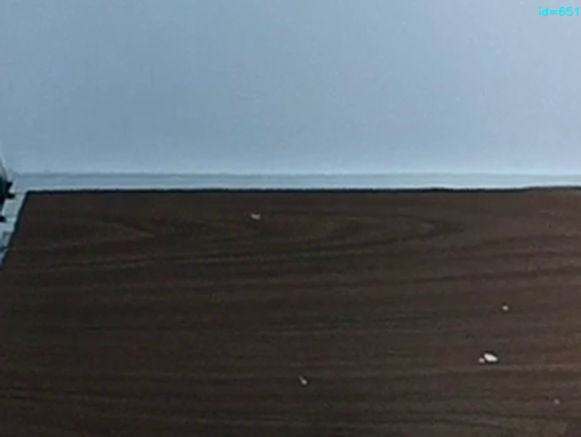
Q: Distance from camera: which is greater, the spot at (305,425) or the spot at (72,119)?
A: the spot at (72,119)
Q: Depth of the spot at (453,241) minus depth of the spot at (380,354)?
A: 7.7 cm
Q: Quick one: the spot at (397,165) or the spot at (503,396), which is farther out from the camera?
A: the spot at (397,165)
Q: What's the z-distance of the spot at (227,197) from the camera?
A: 55.6 cm
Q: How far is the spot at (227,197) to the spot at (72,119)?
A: 14.9 cm
